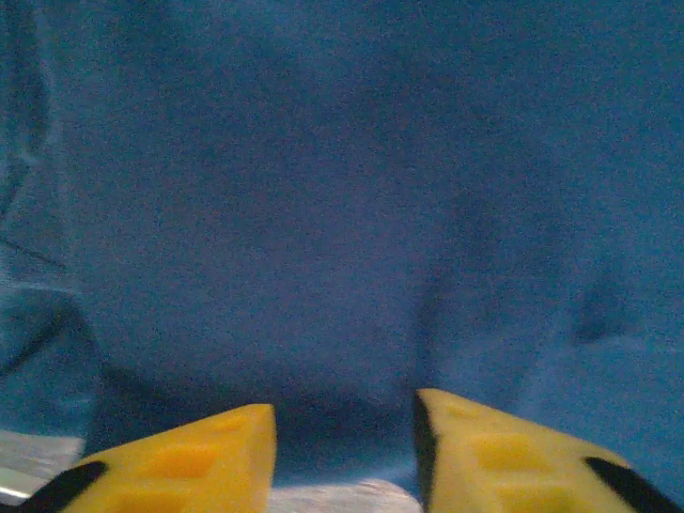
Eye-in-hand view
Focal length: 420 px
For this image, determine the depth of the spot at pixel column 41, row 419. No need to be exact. 6 in
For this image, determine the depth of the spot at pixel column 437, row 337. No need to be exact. 6 in
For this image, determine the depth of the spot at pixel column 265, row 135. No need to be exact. 5 in
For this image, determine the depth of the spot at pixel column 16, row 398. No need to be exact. 5 in
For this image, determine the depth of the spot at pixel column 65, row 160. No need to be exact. 5 in
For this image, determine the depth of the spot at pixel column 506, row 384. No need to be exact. 6 in
